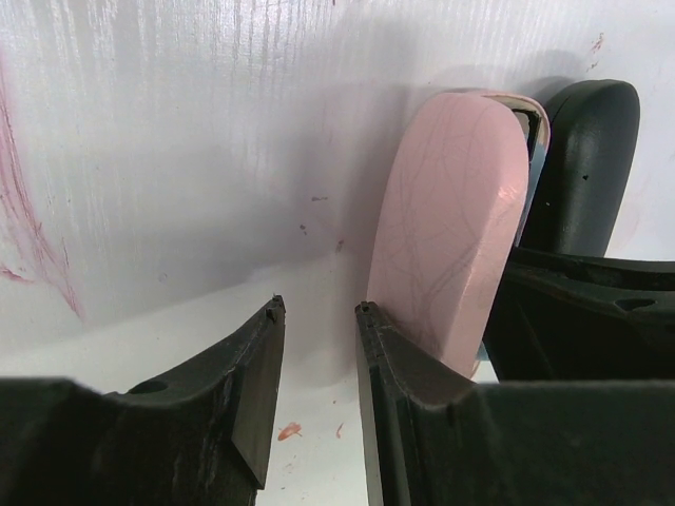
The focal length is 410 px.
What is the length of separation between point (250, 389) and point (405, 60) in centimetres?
12.6

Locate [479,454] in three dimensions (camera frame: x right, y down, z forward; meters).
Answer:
(0.012, 0.017, 0.036)

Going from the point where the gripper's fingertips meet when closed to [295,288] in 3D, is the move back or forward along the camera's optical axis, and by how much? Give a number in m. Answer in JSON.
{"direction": "forward", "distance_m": 0.025}

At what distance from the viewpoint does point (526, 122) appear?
157 millimetres

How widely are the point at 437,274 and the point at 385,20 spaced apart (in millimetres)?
90

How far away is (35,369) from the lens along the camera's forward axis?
13.7 cm

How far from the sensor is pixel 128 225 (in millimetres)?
131

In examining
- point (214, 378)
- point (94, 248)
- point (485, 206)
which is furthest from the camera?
point (94, 248)

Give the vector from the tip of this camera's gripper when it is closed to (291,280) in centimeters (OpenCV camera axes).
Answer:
(-1.4, -0.9, 2.2)

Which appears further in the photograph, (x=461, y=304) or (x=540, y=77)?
(x=540, y=77)

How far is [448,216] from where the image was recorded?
0.366 ft

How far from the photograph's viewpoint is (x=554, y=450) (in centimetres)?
3.1

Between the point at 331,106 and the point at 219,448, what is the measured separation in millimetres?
116

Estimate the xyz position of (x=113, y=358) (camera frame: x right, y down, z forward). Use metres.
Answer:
(-0.082, 0.037, 0.149)

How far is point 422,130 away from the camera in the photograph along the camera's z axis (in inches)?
5.06

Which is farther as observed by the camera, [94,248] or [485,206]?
[94,248]

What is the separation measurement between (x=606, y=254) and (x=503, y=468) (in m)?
0.321

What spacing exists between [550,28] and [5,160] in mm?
205

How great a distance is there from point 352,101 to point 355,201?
0.129 ft

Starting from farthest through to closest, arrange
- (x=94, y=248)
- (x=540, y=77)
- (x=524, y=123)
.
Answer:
1. (x=540, y=77)
2. (x=524, y=123)
3. (x=94, y=248)

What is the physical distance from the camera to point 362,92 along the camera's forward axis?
148 mm

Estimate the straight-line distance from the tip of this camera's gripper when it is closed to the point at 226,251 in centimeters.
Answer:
4.1

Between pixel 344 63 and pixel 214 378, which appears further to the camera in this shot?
pixel 344 63

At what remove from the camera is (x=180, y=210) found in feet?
0.448

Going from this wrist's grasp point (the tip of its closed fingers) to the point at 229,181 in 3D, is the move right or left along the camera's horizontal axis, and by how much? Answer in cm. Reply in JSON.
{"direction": "left", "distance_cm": 3.1}

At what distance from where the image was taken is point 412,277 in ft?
0.410

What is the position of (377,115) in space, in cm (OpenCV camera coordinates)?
(1.4, -5.4, 15.5)
